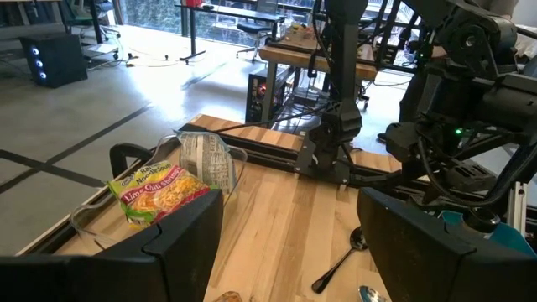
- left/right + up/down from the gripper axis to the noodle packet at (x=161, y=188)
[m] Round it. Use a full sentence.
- The gripper should go 0.18 meters to the left and 0.14 meters down.
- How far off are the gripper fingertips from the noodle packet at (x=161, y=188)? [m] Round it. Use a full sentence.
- The distance from the fingertips to the noodle packet at (x=161, y=188) is 0.35 meters.
